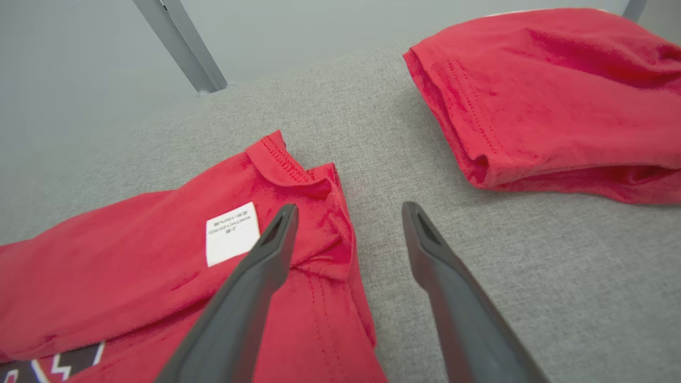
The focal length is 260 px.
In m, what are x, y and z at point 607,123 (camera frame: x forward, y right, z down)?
(0.122, 0.129, -0.032)

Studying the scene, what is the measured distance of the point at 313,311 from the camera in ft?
0.381

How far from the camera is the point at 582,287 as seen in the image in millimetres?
111

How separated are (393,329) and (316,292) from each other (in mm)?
38

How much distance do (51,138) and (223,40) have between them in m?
0.531

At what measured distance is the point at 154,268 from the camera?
0.458 ft

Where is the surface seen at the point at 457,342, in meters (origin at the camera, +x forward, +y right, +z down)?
(0.061, 0.027, 0.036)

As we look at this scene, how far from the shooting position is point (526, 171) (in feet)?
0.383

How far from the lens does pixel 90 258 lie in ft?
0.484

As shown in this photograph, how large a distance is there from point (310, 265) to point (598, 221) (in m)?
0.143

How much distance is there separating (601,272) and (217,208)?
196 mm

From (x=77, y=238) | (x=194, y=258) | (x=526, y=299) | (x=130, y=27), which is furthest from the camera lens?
(x=130, y=27)

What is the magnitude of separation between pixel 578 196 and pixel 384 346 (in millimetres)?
126

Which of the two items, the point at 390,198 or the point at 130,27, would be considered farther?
the point at 130,27

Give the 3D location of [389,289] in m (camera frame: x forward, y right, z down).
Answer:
(0.124, 0.023, 0.048)

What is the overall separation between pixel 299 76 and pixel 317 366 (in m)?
0.259

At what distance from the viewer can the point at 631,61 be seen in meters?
0.142

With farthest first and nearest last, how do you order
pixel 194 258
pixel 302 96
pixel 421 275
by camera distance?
pixel 302 96, pixel 194 258, pixel 421 275

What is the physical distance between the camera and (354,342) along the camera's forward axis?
0.351ft

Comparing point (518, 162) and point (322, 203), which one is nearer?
point (518, 162)

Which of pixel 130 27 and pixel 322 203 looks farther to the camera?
pixel 130 27

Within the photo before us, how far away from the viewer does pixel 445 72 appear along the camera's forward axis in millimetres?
151

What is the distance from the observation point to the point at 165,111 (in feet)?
0.962
